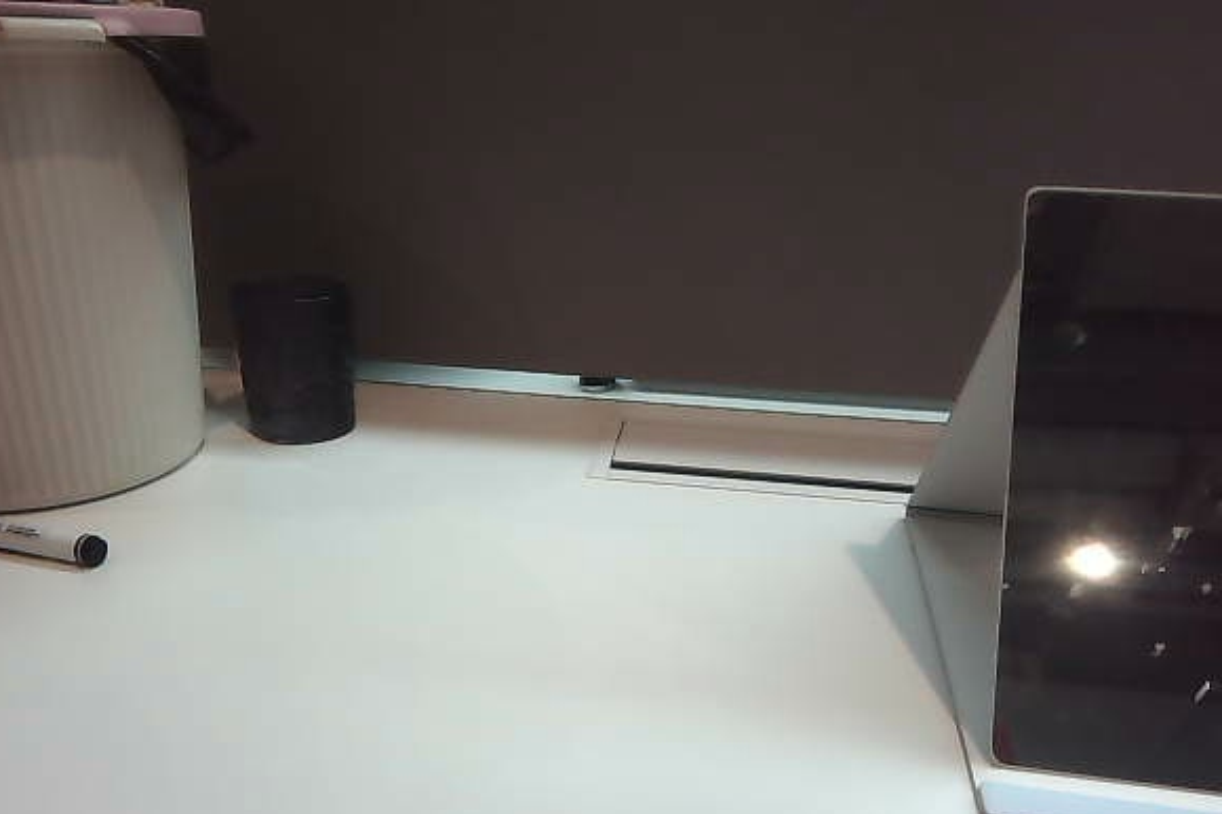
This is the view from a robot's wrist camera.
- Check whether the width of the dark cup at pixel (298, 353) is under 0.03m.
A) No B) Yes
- A) No
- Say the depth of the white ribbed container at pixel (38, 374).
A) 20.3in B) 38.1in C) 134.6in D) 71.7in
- A) 20.3in
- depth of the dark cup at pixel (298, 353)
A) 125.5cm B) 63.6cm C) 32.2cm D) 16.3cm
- B) 63.6cm
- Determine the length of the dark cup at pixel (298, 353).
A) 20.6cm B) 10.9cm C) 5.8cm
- B) 10.9cm
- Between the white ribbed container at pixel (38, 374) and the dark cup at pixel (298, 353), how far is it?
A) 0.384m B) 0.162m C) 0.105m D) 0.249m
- B) 0.162m
